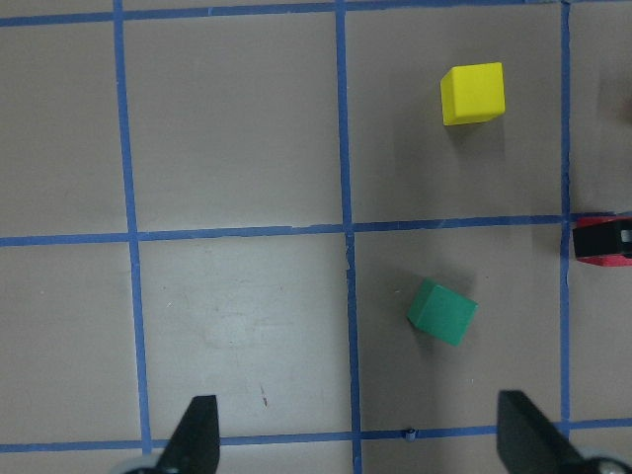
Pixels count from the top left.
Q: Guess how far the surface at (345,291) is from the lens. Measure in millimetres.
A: 511 mm
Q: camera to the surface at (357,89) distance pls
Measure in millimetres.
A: 496 mm
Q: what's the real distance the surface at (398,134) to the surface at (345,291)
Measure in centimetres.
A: 18.2 cm
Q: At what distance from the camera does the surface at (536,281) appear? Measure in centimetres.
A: 51.1 cm
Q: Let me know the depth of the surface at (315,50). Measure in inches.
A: 19.4 in
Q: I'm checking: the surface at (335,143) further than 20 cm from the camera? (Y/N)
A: Y
